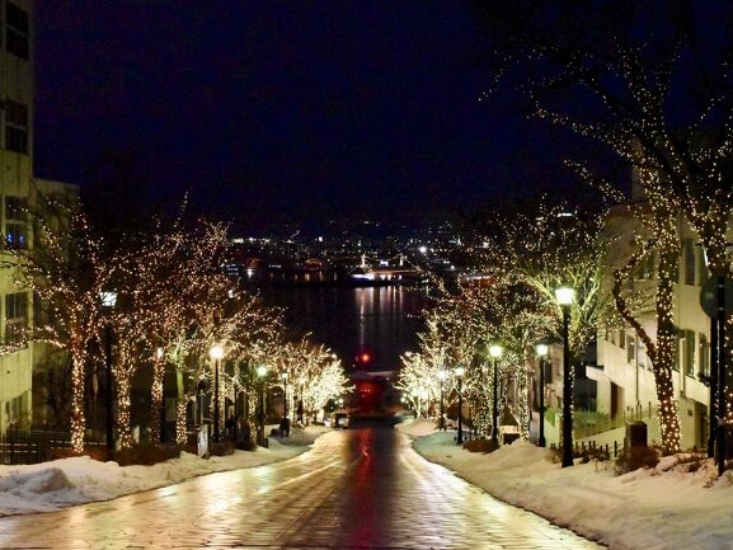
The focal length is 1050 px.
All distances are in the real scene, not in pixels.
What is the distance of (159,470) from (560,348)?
4131cm

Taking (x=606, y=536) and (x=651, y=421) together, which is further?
(x=651, y=421)

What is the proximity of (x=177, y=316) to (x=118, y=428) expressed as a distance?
668 cm

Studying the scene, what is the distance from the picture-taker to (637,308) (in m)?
41.6

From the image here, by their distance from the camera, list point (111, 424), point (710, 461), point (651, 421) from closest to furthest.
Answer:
point (710, 461) < point (111, 424) < point (651, 421)

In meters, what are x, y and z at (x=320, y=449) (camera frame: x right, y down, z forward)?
(-2.44, 9.29, 56.10)

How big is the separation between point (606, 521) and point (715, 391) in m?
9.63

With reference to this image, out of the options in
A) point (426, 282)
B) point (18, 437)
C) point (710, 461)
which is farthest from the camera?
point (426, 282)

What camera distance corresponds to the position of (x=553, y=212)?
45220 mm

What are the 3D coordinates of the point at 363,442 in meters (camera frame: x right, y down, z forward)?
(-0.15, 9.87, 61.85)

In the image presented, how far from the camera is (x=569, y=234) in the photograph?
44.5 metres

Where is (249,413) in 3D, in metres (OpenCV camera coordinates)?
(-8.03, 9.51, 72.10)

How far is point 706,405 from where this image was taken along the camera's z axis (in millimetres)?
35791

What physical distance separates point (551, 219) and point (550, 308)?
412cm

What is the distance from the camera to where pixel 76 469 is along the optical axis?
74.6 feet

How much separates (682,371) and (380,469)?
11941 mm

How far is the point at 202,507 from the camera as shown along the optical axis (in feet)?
59.3

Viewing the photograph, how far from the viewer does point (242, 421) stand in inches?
2580

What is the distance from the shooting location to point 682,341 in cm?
3823

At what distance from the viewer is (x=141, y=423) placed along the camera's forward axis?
207 feet

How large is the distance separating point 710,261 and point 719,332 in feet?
14.7

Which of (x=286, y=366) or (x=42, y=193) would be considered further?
(x=286, y=366)

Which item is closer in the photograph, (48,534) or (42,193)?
(48,534)
